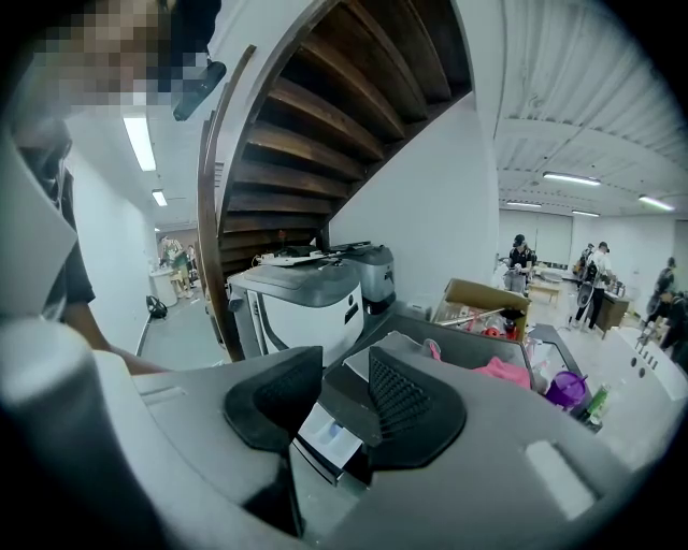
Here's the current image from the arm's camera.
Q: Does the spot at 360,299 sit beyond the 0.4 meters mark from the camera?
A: yes
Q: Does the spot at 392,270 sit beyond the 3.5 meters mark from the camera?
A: no
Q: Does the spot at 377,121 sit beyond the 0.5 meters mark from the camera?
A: yes
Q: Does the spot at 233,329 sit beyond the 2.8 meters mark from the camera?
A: no
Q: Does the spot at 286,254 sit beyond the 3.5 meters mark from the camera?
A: no
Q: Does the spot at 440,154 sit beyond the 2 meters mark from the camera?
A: no
